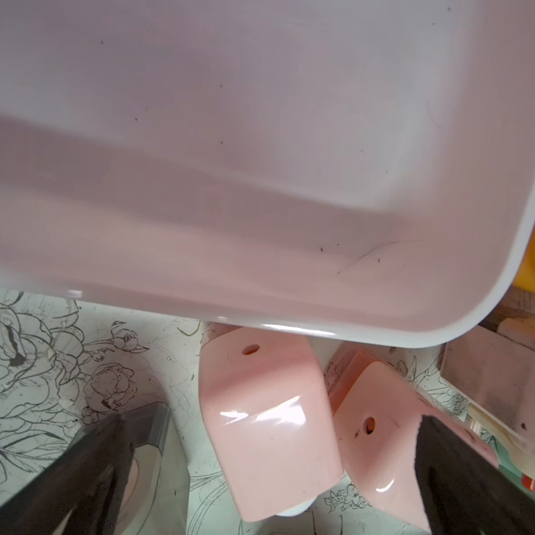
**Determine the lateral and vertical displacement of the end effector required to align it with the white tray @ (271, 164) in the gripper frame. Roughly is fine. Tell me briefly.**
About 0cm left and 6cm up.

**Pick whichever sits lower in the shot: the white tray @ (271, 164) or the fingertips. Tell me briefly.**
The fingertips are lower in the shot.

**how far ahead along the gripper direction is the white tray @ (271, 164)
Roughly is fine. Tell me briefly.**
12cm in the pointing direction.

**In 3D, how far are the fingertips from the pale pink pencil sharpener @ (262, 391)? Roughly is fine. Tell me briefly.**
Something like 3cm.

